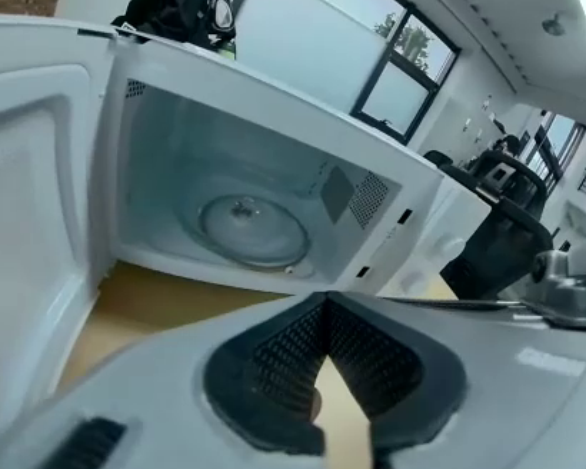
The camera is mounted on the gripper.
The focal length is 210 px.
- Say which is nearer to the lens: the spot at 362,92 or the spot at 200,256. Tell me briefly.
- The spot at 200,256 is nearer the lens.
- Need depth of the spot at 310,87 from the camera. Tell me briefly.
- 1777 mm from the camera.
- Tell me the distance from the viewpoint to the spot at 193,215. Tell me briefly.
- Depth: 310 mm.
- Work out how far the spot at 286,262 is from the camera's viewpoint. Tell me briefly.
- The spot at 286,262 sits about 309 mm away.
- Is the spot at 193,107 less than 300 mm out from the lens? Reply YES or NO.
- NO
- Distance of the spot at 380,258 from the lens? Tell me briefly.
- That's 293 mm.
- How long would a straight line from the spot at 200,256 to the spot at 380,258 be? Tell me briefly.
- Somewhere around 237 mm.
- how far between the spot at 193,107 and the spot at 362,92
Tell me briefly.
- Around 2144 mm, point to point.
